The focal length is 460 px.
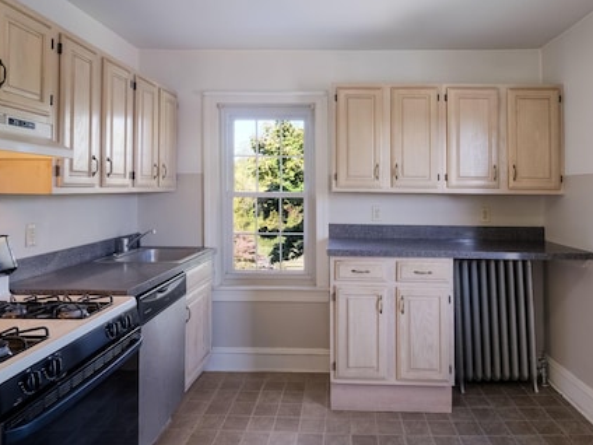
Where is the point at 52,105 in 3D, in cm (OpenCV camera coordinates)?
(-109, -52, 200)

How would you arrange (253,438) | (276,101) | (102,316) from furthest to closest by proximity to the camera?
1. (276,101)
2. (253,438)
3. (102,316)

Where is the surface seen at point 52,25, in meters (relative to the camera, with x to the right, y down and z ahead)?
(-1.10, -0.88, 2.01)

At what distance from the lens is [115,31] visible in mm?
3166

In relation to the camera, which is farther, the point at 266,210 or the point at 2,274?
the point at 266,210

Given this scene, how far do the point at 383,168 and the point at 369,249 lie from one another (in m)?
0.65

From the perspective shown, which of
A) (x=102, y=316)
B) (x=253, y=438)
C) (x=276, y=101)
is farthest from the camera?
(x=276, y=101)

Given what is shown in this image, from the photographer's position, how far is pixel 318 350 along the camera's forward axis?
3.57m

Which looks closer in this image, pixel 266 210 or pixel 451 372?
pixel 451 372

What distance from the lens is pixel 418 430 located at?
2.70 m

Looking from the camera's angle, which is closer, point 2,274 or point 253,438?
point 2,274

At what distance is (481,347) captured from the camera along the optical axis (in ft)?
10.9

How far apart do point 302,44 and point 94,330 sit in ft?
8.50

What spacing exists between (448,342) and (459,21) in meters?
2.03

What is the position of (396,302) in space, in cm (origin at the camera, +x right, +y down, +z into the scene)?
(62, 50, 290)

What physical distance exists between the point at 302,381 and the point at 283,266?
89 cm

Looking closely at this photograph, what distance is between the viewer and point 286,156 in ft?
12.0

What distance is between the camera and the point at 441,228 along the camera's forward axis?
3.56 m

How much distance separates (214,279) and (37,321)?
2.01 metres

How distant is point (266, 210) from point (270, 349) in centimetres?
110

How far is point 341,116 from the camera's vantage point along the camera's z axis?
3208 millimetres

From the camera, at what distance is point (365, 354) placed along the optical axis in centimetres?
291

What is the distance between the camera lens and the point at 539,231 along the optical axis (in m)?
3.55
